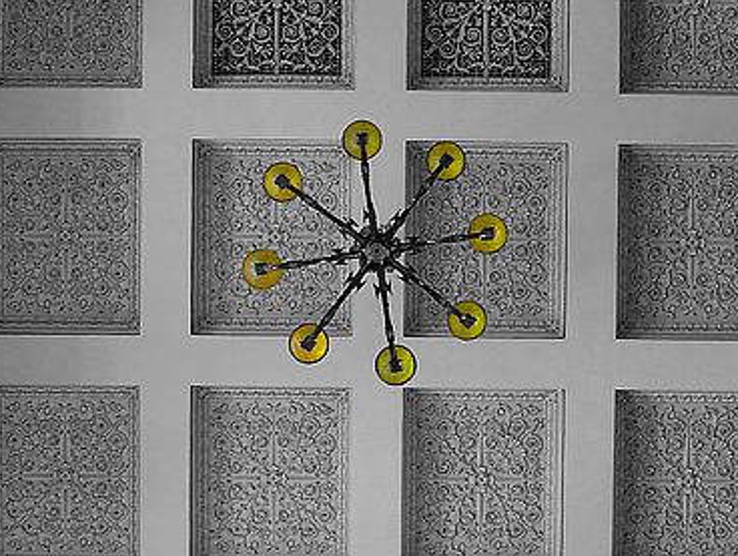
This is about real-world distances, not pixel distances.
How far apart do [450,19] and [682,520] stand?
11.2 ft

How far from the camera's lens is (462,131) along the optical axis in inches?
283

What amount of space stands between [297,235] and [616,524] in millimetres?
2666

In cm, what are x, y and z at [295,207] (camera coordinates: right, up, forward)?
(-44, 42, 728)

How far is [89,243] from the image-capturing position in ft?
24.0

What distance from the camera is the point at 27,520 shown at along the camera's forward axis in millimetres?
7398

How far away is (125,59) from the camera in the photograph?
23.9ft

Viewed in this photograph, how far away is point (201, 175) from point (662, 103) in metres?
2.81

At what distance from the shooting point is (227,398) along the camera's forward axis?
7.35 m

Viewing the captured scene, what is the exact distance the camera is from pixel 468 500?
7.36 m

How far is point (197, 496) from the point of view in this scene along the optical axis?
7.38 meters

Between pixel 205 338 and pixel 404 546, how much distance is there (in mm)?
1789

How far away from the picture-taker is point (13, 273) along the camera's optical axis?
7.32 m

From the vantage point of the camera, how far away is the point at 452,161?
580cm

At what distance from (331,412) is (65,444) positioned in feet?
5.45

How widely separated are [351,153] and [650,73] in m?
2.39

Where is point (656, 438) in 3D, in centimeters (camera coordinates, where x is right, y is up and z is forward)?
(180, -101, 734)

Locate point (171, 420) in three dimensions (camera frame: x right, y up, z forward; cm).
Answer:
(-121, -88, 729)
